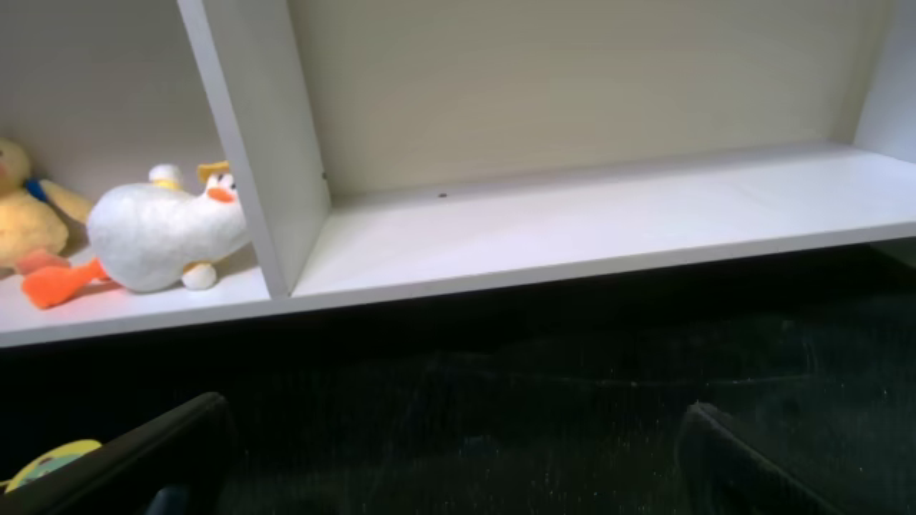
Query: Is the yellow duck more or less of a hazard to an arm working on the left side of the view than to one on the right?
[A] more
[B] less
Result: A
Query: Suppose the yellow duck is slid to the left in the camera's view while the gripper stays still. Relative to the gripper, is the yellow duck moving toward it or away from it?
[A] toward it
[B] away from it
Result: B
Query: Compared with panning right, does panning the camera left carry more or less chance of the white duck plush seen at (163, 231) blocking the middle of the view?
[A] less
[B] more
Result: B
